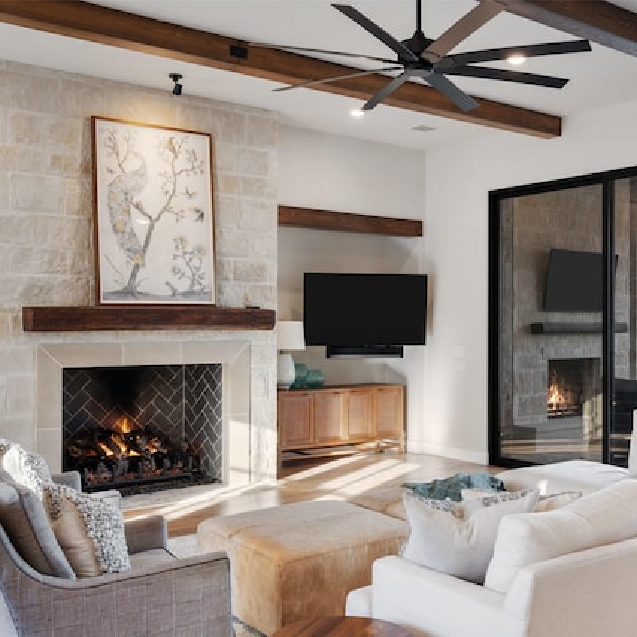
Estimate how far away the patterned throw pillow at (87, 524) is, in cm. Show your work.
Opposite edges: (81, 491), (81, 577)
Actual span ≈ 26.5 cm
Span in the image = 577 − 491 = 86 px
Focal length ≈ 790 px
Depth = focal length × actual span ÷ span in the image = 790 × 26.5 ÷ 86 = 243.4 cm
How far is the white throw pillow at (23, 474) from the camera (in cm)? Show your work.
Opposite edges: (3, 454), (51, 483)
Actual span ≈ 19.8 cm
Span in the image = √((51 − 3)² + (483 − 454)²) = 56 px
Depth = focal length × actual span ÷ span in the image = 790 × 19.8 ÷ 56 = 279.3 cm
